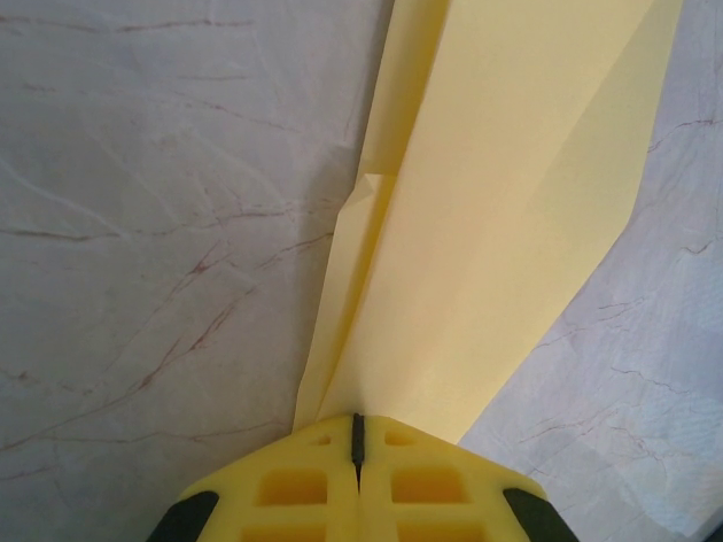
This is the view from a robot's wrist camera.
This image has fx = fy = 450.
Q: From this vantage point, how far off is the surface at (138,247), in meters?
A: About 0.060m.
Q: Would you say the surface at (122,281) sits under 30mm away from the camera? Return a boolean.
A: False
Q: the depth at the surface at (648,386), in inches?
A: About 7.5in.
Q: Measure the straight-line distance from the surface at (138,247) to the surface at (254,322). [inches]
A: About 0.9in.
